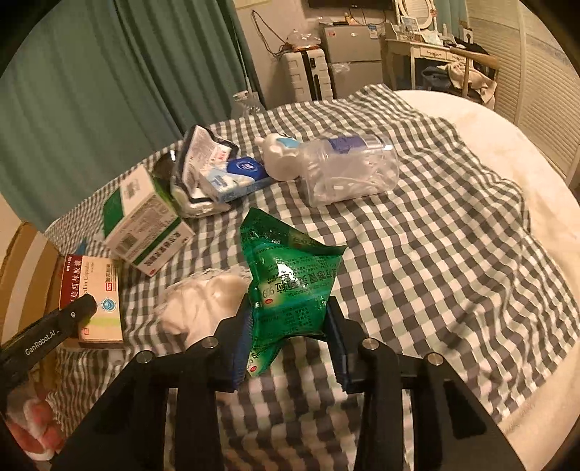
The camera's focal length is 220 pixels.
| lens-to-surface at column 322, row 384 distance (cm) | 12.7 |
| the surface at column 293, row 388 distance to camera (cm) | 12.8 |
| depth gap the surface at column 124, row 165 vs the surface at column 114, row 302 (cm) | 92.1 |
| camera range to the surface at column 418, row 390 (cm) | 5.4 |
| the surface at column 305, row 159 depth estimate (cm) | 19.8 |
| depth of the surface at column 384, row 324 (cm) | 14.0 |
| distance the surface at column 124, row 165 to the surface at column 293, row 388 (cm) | 156.9 |
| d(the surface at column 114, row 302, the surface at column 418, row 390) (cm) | 25.9 |
